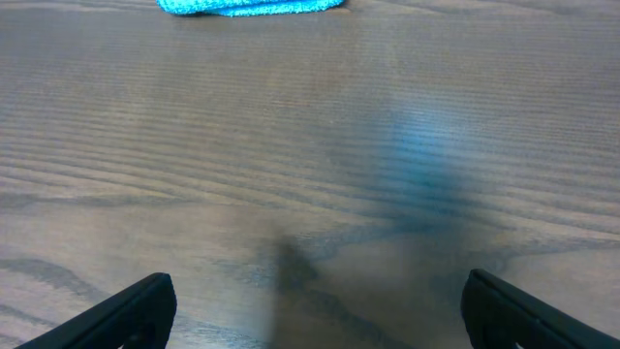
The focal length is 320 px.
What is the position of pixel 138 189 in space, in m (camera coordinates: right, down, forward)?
(-0.116, 0.009, 0.208)

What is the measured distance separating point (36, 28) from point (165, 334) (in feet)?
1.157

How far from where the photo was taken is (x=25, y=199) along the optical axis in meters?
0.212

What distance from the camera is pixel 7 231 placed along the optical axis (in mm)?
203

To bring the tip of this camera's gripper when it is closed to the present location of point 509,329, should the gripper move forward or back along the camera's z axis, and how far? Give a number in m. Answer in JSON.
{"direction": "back", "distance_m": 0.021}

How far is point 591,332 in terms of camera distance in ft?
0.194

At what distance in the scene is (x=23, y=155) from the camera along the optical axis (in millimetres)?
229

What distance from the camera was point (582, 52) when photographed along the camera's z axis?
0.224 m

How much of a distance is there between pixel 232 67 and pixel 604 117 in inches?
10.24

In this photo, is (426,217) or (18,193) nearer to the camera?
(426,217)

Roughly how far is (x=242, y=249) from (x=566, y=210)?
185 mm

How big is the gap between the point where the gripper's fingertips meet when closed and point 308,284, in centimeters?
8.0

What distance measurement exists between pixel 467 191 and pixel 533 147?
2.12 inches

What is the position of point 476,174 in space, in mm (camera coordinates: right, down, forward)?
(99, -1, 191)

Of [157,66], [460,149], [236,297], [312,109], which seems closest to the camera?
[236,297]

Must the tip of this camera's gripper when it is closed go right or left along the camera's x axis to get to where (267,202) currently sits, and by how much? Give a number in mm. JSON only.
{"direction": "left", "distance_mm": 27}

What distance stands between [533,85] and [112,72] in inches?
12.73

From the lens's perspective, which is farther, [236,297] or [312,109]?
[312,109]

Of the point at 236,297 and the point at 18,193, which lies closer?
the point at 236,297

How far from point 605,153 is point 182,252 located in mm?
261

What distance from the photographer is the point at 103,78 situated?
0.847 feet

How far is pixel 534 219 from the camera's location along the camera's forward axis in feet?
0.575

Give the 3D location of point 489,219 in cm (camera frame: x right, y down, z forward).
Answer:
(10.0, 2.5, 17.8)

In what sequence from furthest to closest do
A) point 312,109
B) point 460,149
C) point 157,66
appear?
point 157,66, point 312,109, point 460,149

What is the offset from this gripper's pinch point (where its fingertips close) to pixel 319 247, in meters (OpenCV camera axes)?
(0.005, 0.008, 0.084)

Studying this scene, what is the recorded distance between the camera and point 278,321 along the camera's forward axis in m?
0.164

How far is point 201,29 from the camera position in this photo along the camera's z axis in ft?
0.898
